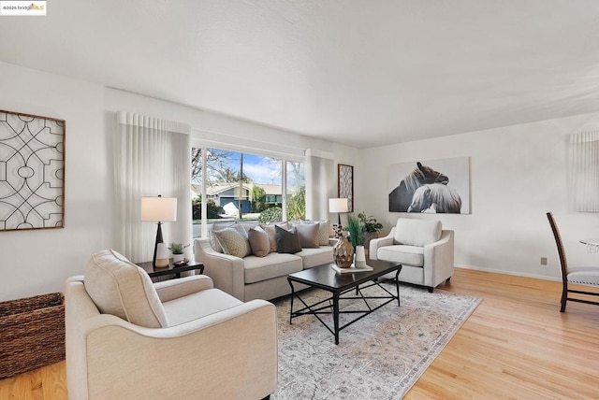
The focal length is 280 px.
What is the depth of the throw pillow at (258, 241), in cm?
338.1
